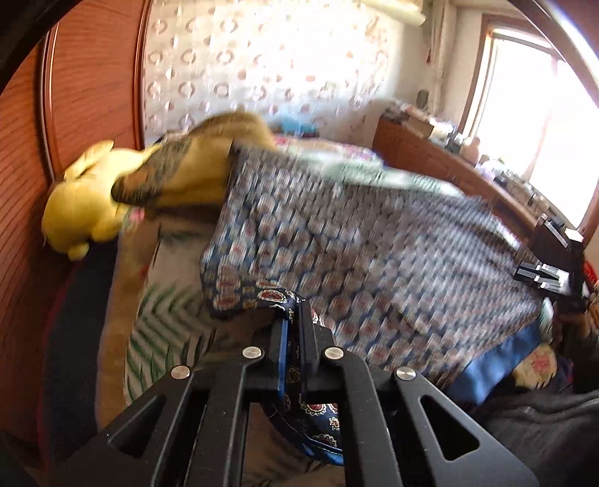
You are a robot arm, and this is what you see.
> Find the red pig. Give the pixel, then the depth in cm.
no red pig in this image
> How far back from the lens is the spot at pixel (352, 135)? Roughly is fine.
approx. 195 cm
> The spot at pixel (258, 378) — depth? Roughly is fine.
approx. 7 cm
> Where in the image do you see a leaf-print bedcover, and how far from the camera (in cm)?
(157, 307), 15 cm
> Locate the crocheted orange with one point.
no crocheted orange in this image
